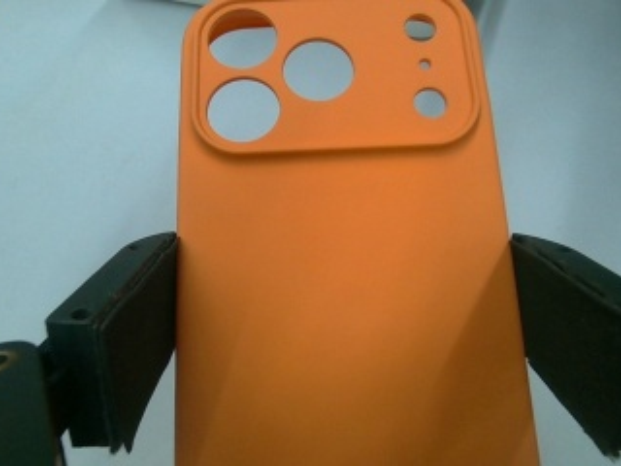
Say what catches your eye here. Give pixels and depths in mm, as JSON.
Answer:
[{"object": "case", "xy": [342, 282], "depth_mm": 81}]

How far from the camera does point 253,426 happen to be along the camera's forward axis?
0.249 feet

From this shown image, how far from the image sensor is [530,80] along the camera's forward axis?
0.239 metres

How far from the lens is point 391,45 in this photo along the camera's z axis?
0.091 m

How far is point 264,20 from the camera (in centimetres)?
9.4

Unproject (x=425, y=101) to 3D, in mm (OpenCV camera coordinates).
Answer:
(64, -73, 237)

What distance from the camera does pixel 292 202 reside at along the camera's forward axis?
0.084 metres

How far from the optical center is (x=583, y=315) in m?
0.068

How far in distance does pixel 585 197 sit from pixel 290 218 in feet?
0.586

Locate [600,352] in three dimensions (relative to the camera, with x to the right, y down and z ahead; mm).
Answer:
(44, 18, 65)

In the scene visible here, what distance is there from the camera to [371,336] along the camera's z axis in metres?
0.079

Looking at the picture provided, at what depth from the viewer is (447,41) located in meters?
0.092

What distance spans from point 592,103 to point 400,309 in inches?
8.47

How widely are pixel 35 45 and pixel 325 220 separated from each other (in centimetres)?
33.1

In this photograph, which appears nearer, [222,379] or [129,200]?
[222,379]

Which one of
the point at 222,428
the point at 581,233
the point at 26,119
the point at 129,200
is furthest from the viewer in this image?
the point at 26,119

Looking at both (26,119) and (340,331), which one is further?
(26,119)
